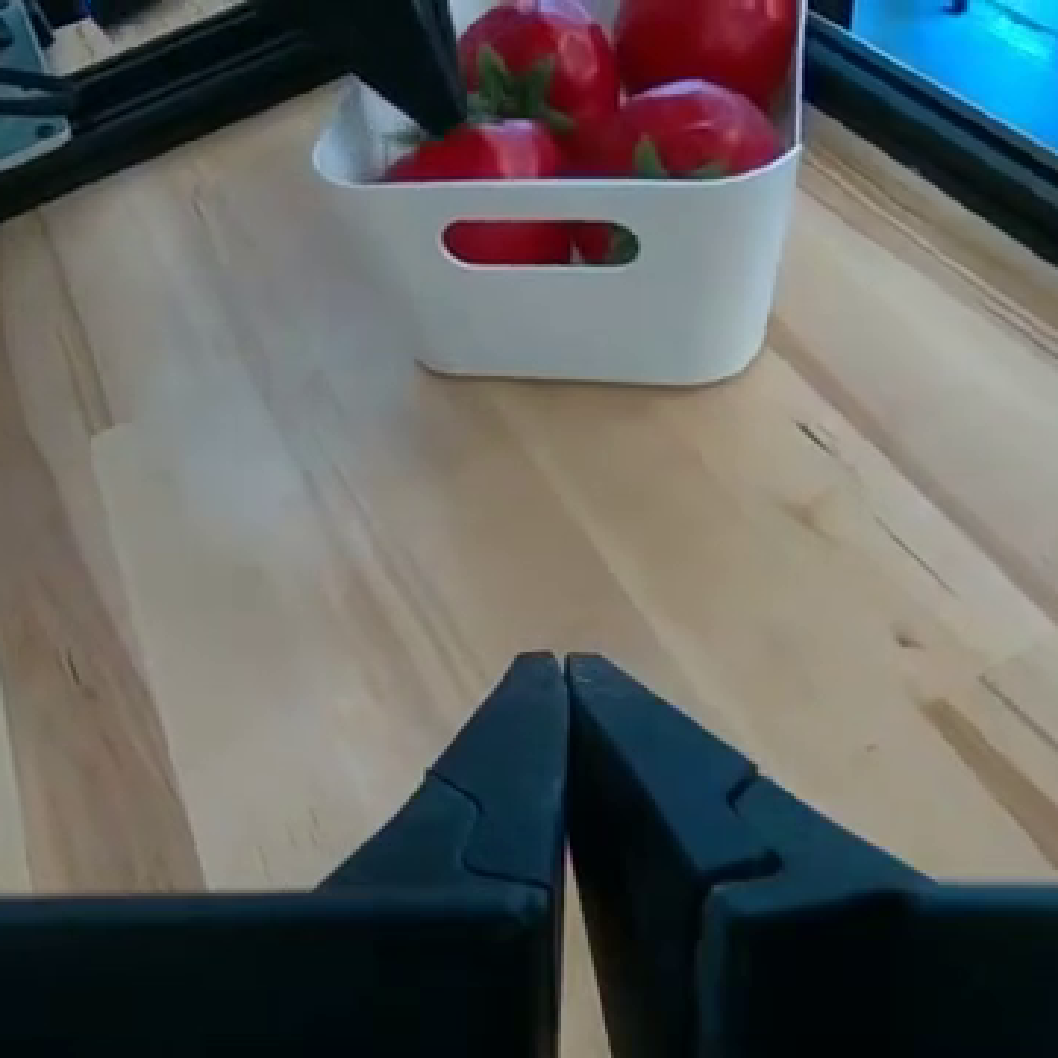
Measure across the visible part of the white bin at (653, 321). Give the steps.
Actual size ≈ 12.4 cm
Edge pixels: (360, 246), (788, 213)
Size in the image = √((788 - 360)² + (246 - 213)²) = 429 px
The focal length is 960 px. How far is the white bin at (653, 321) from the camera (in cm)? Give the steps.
Depth = focal length · actual size / size in the image = 960 · 12.4 / 429 = 27.7 cm
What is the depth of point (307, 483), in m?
0.316
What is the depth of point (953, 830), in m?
0.216
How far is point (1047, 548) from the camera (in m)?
0.254
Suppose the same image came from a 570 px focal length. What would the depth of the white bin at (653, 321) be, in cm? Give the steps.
Depth = focal length · actual size / size in the image = 570 · 12.4 / 429 = 16.5 cm
